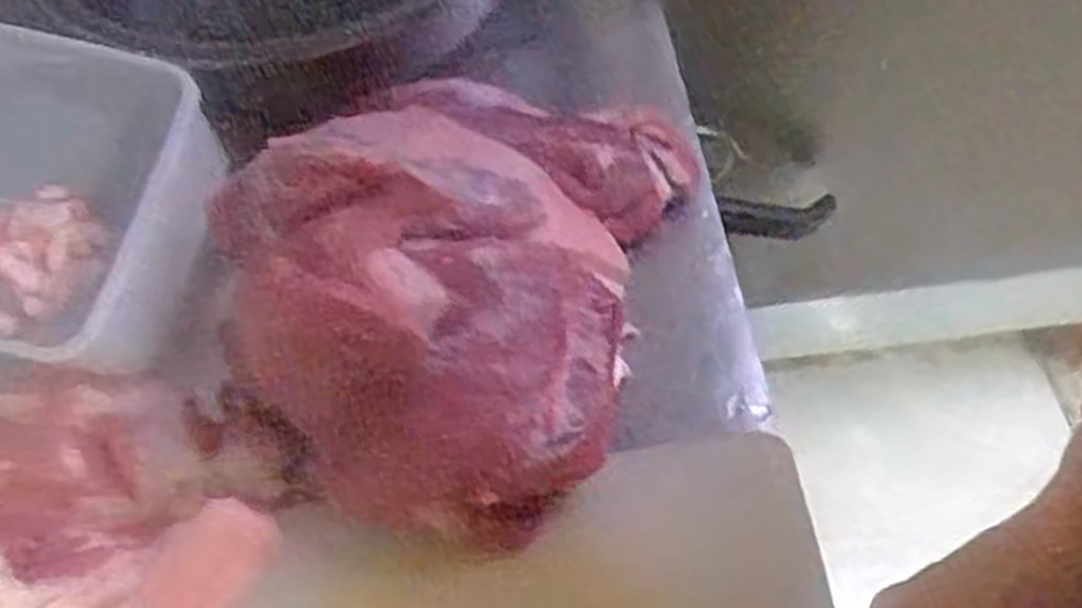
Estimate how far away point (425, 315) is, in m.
0.488
